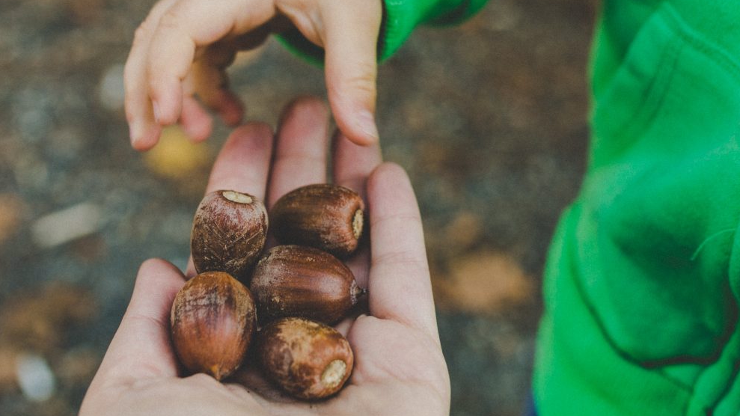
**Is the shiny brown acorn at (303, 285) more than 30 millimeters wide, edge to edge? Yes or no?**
No

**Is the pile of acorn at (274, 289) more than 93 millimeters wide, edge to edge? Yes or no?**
No

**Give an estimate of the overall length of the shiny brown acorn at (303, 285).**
Roughly 30 millimeters.

